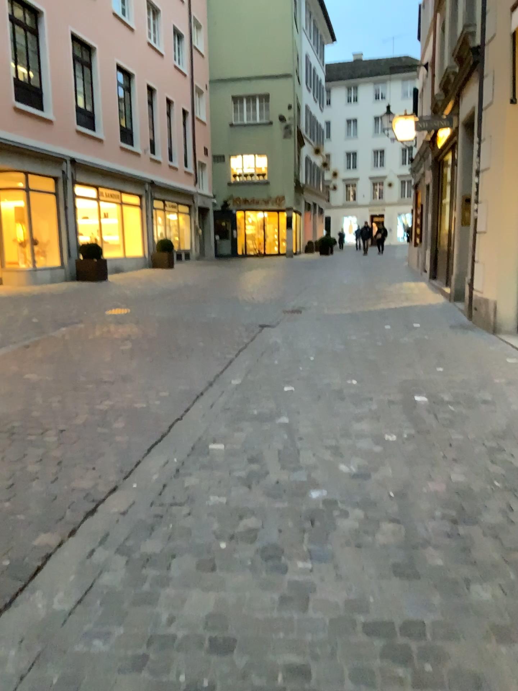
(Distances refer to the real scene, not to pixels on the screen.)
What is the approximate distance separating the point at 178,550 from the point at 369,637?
85cm

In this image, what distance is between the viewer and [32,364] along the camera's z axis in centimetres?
474

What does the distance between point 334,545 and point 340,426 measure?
1.39m

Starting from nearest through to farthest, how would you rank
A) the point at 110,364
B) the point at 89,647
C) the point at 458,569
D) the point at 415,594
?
1. the point at 89,647
2. the point at 415,594
3. the point at 458,569
4. the point at 110,364

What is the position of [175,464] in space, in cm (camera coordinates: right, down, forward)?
(-45, 69, 314)

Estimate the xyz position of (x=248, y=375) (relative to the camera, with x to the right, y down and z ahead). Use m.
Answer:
(-0.08, 0.30, 4.70)

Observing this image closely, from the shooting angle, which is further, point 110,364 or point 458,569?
point 110,364

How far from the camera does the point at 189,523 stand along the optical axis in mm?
2512

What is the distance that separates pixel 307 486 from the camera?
2.82 meters

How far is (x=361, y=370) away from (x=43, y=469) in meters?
2.62

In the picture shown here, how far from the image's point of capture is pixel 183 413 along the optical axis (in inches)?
156

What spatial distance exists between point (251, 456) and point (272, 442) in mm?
232

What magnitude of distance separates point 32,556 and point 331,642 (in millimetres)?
1250

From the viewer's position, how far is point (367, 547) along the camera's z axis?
2262 millimetres

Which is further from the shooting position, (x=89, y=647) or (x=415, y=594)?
(x=415, y=594)

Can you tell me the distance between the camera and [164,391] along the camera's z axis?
435cm

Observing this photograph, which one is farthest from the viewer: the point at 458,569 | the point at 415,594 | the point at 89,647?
the point at 458,569

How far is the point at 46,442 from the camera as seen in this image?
3416 mm

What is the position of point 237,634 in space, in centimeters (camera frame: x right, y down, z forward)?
(-6, 93, 180)

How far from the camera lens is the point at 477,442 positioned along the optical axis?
129 inches

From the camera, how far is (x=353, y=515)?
2523 millimetres

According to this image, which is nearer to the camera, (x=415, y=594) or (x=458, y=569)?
(x=415, y=594)

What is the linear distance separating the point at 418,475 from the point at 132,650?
168 centimetres
